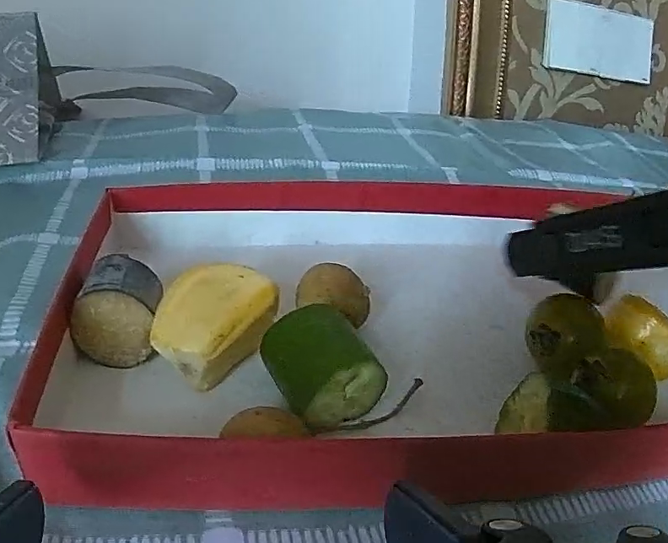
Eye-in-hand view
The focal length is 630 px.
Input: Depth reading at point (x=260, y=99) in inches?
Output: 30.0 inches.
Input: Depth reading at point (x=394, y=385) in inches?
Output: 9.5 inches.
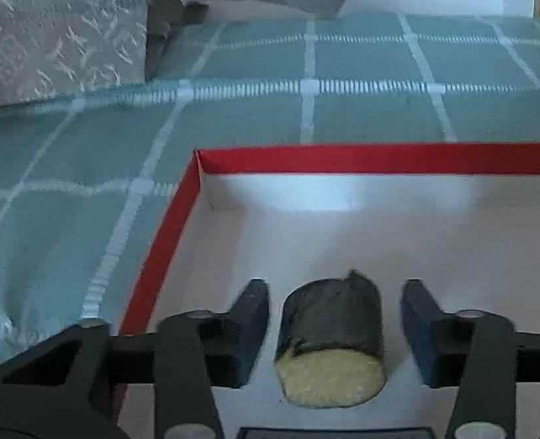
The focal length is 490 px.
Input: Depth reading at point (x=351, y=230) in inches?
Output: 9.0 inches.
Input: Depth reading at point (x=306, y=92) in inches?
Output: 13.4 inches.
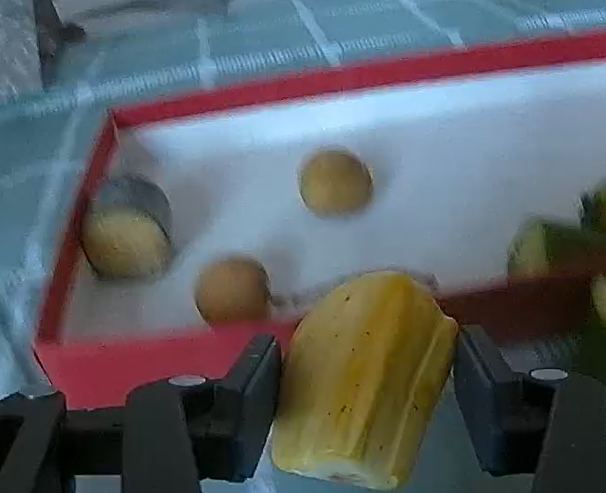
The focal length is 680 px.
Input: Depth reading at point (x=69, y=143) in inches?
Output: 15.8 inches.
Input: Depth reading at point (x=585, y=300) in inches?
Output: 8.0 inches.
